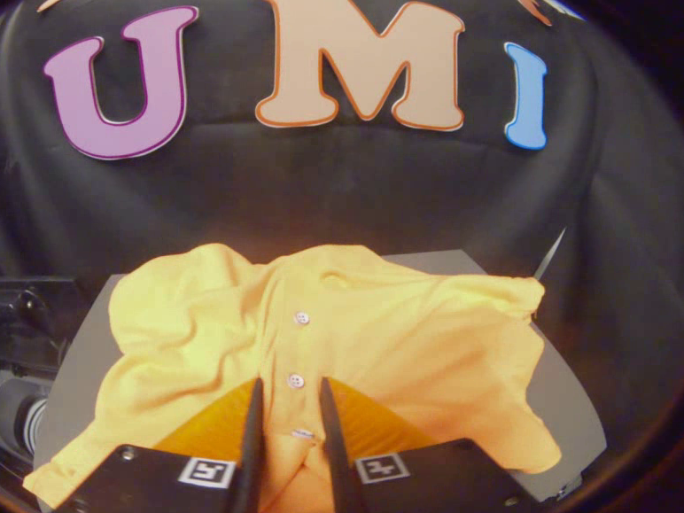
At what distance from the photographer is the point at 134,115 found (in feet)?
0.99

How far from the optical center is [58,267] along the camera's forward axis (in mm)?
406

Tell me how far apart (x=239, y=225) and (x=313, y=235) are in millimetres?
130

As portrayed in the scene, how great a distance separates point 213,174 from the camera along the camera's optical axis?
40.0 cm

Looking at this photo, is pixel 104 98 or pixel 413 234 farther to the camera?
pixel 413 234

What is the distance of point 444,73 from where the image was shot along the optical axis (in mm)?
354

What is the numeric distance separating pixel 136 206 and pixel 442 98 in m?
0.55

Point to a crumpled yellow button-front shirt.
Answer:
[397, 338]

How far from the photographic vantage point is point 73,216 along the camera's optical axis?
1.207 feet

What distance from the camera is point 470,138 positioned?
44.7cm

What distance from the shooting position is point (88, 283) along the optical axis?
459mm

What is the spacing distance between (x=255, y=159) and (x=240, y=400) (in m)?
0.39

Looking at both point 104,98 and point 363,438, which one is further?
point 104,98

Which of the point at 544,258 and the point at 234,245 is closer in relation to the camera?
the point at 234,245

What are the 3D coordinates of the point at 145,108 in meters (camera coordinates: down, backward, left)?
(-0.260, -0.300, 0.273)

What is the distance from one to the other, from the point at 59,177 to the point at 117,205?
0.15 metres

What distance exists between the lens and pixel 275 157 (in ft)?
1.32

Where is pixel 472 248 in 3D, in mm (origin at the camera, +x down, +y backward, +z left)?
(-24, -622, -302)
